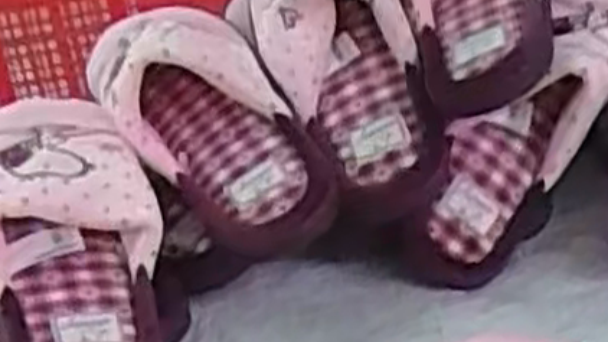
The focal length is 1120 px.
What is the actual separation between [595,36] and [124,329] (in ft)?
1.05

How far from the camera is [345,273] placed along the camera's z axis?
67.6cm

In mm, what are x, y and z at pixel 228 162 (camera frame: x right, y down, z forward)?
(-44, -5, 660)

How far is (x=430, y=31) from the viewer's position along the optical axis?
0.70m

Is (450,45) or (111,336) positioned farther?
(450,45)

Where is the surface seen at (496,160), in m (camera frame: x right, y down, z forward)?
(0.117, -0.006, 0.681)

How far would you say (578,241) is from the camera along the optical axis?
690mm

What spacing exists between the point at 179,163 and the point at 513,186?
20.2 cm

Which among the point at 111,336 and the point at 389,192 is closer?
the point at 111,336

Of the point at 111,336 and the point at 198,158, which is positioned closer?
the point at 111,336

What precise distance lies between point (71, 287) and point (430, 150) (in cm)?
21.6

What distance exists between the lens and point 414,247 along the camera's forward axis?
662 mm

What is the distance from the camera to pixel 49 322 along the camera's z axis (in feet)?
1.85

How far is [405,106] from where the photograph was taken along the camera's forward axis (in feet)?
2.20

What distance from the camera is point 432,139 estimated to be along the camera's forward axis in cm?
66.1

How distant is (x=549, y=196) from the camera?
2.319ft

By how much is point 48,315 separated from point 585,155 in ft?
1.16

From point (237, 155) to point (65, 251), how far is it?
0.12 m

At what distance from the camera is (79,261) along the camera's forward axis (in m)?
0.60

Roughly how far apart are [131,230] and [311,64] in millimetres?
162

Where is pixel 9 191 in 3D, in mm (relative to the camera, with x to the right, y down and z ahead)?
(-151, 11, 589)
